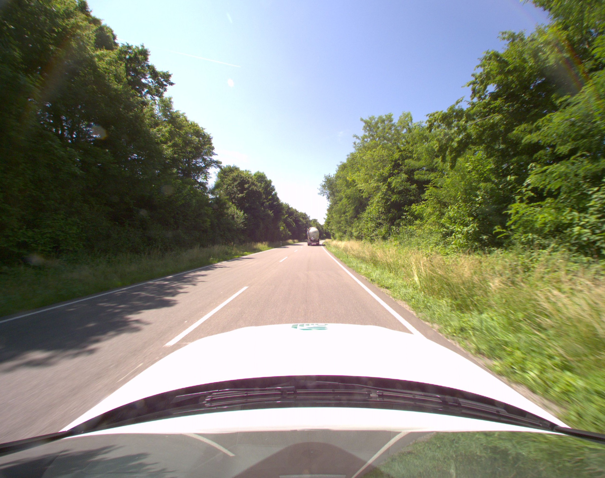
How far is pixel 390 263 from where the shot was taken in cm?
959

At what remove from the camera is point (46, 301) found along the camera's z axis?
5.60m

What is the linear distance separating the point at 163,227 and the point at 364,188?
59.7 feet

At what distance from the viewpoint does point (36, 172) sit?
30.7ft

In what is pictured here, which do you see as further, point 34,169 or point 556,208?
point 34,169

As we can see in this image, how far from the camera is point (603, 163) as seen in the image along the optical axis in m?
5.04

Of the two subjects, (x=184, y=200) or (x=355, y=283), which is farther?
(x=184, y=200)

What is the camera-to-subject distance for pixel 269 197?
51800 mm

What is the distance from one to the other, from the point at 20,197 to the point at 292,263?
1198 centimetres

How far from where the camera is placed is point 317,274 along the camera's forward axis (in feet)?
31.2

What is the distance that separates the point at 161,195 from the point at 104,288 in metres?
15.4

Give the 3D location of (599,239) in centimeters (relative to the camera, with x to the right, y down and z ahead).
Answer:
(602, 4, 466)

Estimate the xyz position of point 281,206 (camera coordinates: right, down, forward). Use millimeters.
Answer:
(-6048, -7195, 53770)

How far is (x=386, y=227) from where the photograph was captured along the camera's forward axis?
60.4 feet

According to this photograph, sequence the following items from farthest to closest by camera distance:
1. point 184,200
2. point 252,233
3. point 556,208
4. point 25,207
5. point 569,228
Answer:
point 252,233
point 184,200
point 25,207
point 556,208
point 569,228

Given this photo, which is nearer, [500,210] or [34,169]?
[500,210]

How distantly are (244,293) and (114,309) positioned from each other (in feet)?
9.22

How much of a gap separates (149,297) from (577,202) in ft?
36.2

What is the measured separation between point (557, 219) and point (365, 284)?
512cm

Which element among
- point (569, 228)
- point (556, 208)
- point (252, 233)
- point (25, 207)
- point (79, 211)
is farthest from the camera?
point (252, 233)

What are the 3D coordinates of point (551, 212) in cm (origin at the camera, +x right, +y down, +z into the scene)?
(699, -73, 648)

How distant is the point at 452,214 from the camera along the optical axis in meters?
9.25

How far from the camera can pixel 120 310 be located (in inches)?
196
